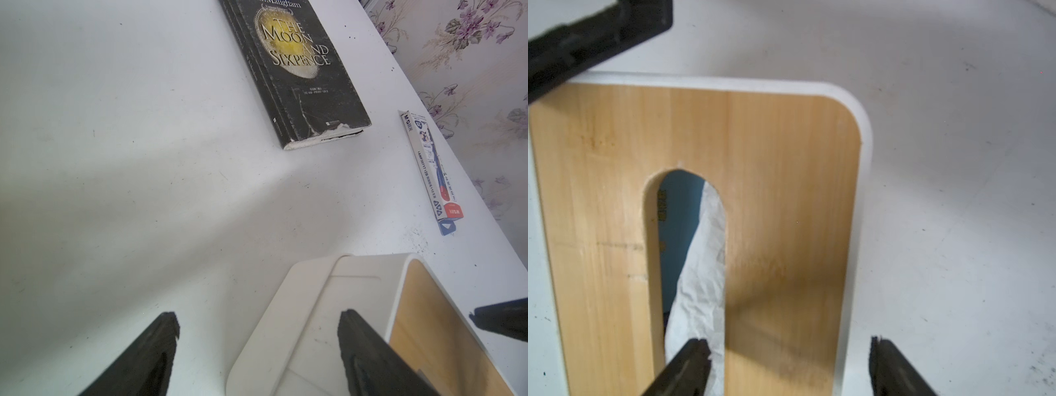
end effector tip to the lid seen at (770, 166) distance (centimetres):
6.1
